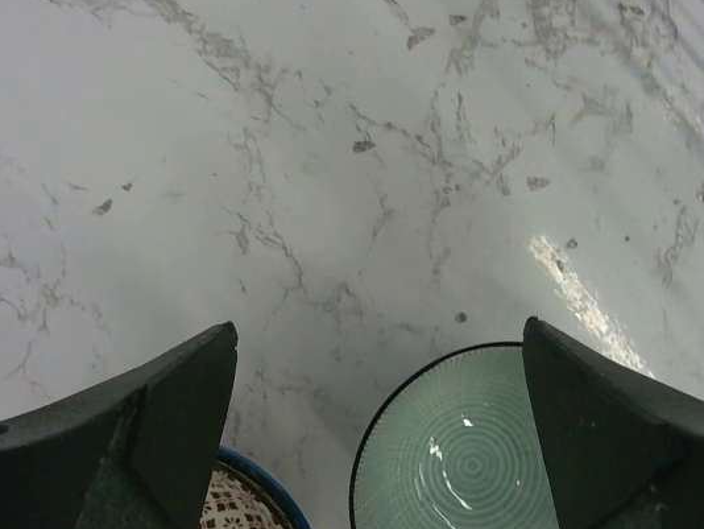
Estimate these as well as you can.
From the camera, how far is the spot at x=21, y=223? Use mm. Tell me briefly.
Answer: Approximately 253 millimetres.
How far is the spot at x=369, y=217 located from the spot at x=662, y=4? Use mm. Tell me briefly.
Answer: Looks like 182 millimetres.
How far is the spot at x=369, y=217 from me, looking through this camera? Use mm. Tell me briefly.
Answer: Somewhere near 246 millimetres.
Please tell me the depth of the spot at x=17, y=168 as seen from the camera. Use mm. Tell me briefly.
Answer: Approximately 255 millimetres.
